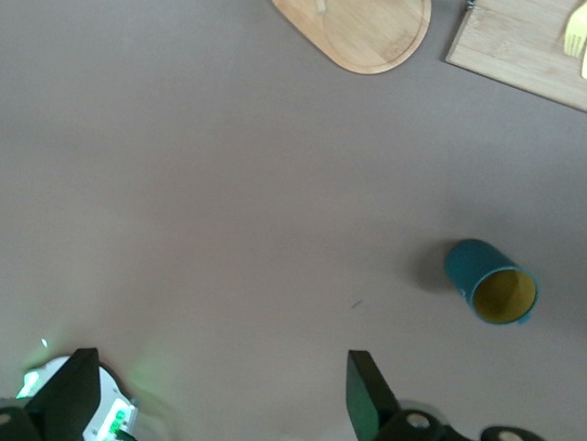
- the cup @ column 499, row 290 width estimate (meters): 0.078
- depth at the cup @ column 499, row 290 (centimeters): 56.2
